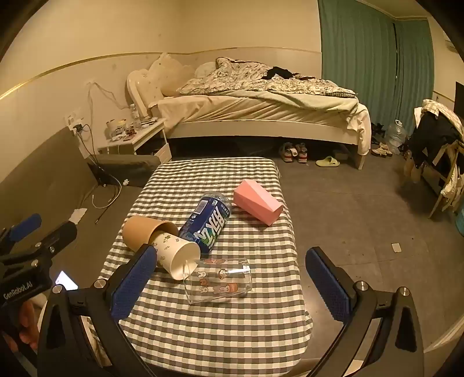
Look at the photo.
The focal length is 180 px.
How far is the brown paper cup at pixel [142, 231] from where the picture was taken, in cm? 27.3 centimetres
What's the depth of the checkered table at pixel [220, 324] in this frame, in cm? 22.1 centimetres
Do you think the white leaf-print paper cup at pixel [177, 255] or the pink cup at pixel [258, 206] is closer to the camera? the white leaf-print paper cup
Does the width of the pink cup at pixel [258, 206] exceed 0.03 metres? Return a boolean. true
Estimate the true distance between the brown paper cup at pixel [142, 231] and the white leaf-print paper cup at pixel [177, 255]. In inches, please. 3.0 inches
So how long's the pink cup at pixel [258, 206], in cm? 10.6 centimetres
